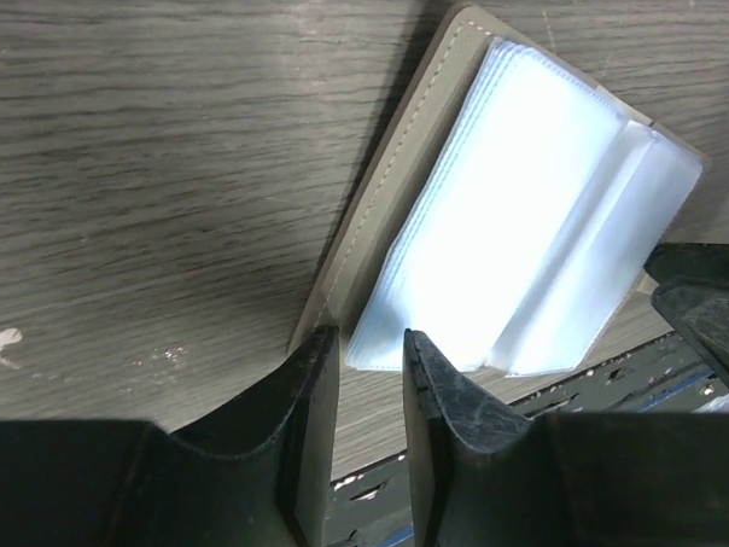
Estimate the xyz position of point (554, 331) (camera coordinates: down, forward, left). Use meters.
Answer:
(0.022, 0.193, -0.071)

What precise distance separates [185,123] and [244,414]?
2.28 inches

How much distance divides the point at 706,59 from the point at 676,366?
216mm

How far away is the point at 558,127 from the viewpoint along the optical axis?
141mm

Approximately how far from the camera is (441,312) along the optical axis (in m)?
0.16

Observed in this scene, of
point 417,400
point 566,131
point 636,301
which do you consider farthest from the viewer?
point 636,301

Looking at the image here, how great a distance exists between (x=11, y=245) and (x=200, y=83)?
4.7cm

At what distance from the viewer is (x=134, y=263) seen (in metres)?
0.11

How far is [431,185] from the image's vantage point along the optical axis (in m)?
0.13

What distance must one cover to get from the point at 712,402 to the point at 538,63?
37.9 centimetres

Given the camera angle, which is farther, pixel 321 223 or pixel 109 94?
pixel 321 223

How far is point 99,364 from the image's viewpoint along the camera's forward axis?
12.2 cm

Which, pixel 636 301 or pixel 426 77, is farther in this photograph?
pixel 636 301

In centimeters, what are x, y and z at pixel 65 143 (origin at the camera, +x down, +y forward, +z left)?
(-2.4, 9.5, 5.4)

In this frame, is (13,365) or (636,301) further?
(636,301)

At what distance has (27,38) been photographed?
0.08 m

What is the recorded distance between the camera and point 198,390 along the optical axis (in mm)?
141

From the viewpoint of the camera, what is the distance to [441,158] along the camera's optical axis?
0.424 feet

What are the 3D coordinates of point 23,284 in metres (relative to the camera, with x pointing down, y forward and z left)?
(0.002, 0.104, 0.068)

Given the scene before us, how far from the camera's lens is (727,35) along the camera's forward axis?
6.83 inches

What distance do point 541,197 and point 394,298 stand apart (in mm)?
54

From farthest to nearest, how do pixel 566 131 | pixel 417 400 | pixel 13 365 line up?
1. pixel 566 131
2. pixel 13 365
3. pixel 417 400

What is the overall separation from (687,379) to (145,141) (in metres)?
0.37
